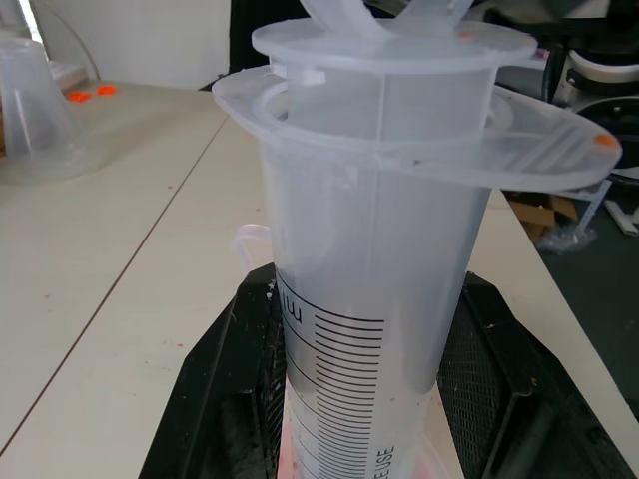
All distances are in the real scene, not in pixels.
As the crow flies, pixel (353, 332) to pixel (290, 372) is 0.026 m.
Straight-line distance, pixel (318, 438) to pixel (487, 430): 0.044 m.
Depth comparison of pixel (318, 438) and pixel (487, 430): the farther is pixel (318, 438).
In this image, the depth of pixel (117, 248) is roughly 0.356 m.
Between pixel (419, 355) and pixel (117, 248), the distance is 0.346 m.
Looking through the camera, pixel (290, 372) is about 0.087 m away.
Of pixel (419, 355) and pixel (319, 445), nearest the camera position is pixel (419, 355).
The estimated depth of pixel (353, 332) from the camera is 0.069 m.
